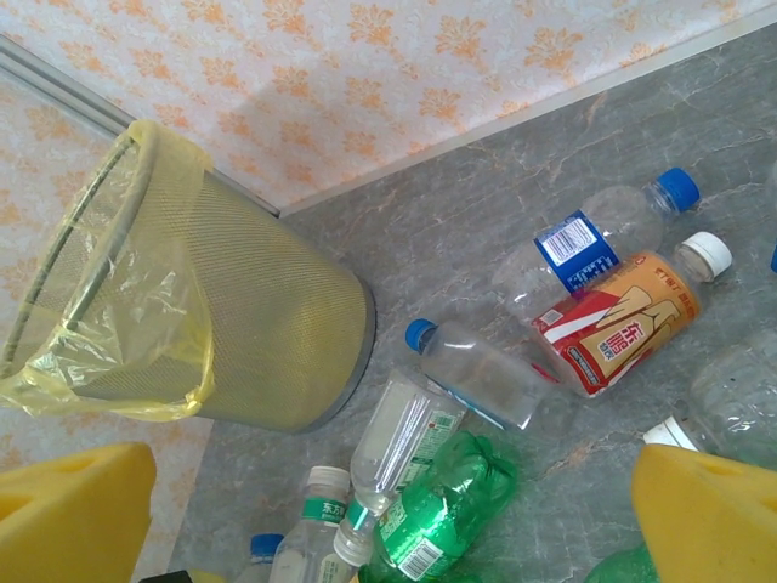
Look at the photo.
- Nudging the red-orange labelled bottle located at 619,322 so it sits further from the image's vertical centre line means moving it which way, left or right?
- right
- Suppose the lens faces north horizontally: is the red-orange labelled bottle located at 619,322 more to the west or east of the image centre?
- east
